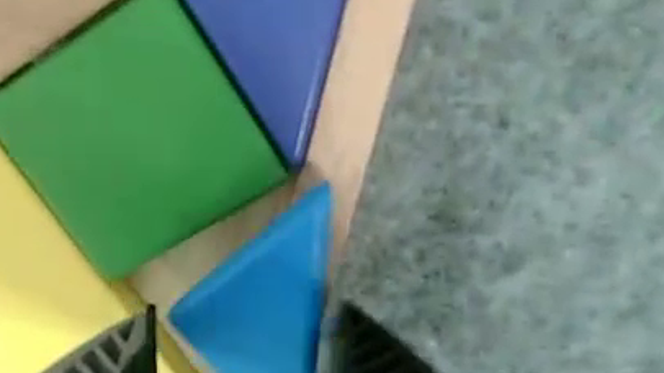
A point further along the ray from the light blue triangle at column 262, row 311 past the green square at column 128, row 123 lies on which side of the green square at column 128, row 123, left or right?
left
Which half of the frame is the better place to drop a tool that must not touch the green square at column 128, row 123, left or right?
right
